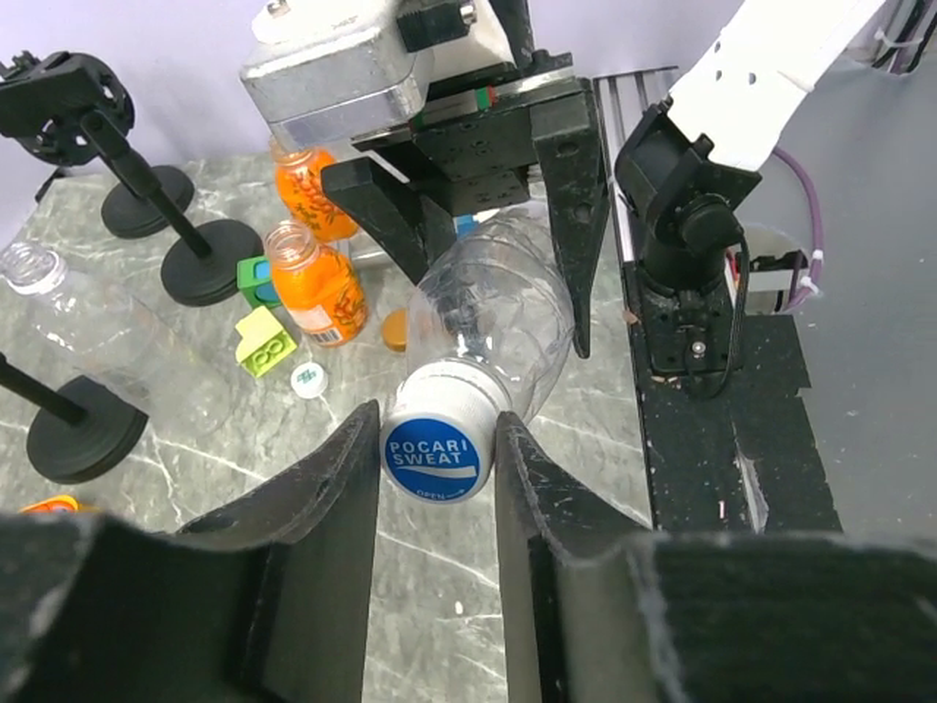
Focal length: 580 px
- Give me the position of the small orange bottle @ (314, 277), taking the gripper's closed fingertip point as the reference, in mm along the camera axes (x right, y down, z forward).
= (-116, -80, 309)
